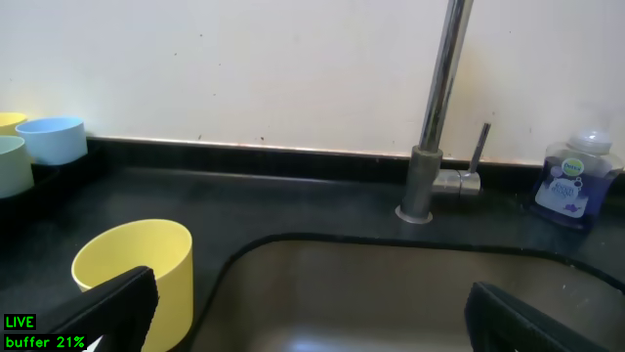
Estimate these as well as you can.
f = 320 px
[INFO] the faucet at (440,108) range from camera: 0.361 metres
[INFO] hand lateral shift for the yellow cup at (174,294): 0.097 metres to the left
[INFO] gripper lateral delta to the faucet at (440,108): 0.140 metres to the right
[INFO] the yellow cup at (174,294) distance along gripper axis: 0.086 metres
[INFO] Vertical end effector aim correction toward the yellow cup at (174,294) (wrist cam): down
